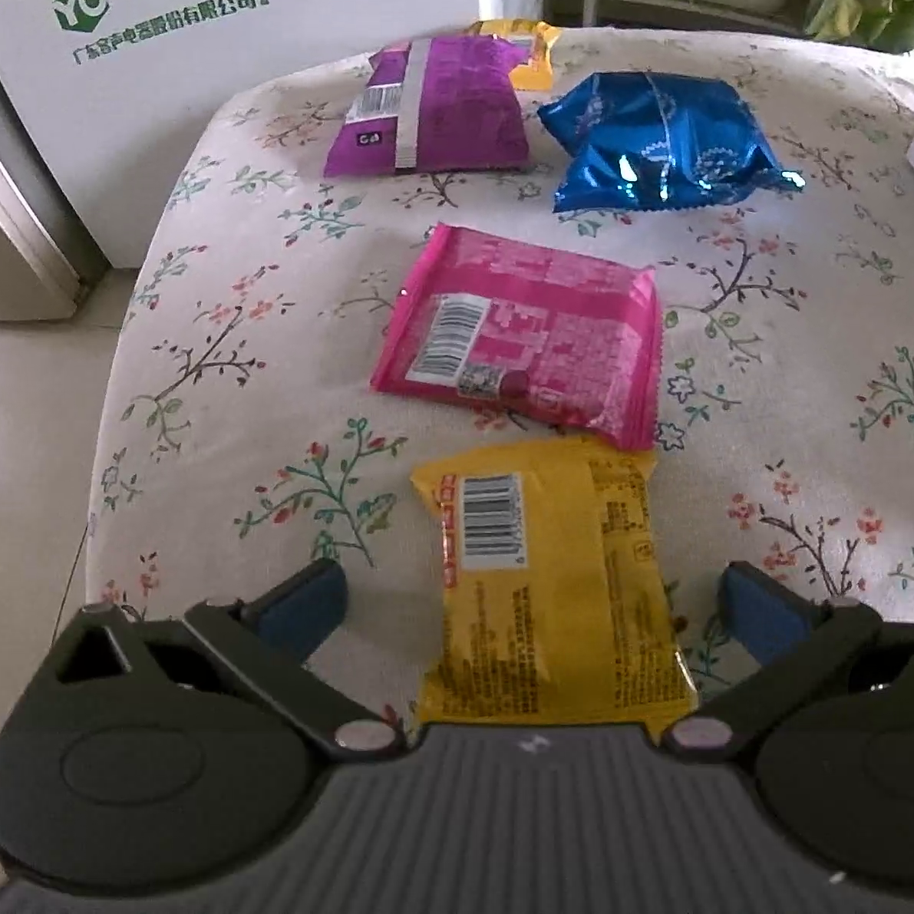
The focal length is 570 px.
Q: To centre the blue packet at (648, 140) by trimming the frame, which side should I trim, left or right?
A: left
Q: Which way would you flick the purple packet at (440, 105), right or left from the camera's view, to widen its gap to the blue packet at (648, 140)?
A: left
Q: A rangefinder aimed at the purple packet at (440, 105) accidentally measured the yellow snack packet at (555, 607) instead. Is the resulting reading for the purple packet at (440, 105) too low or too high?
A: too low
